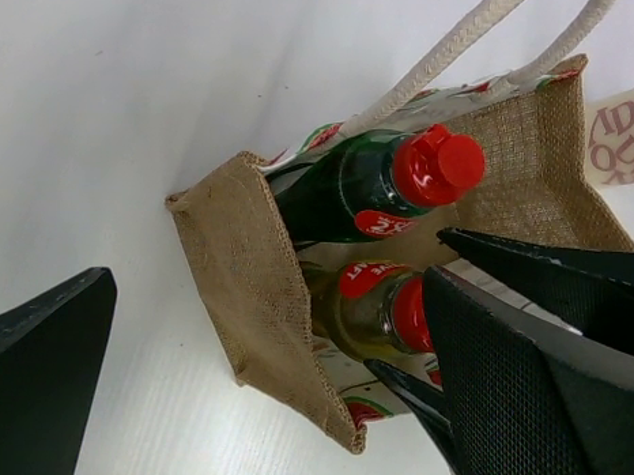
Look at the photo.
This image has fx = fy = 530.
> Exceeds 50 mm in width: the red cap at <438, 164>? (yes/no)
no
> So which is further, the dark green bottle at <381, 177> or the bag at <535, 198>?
I'd go with the bag.
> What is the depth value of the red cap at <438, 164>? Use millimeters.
Around 192 mm.
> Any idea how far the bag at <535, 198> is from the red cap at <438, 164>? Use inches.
My estimate is 6.8 in.
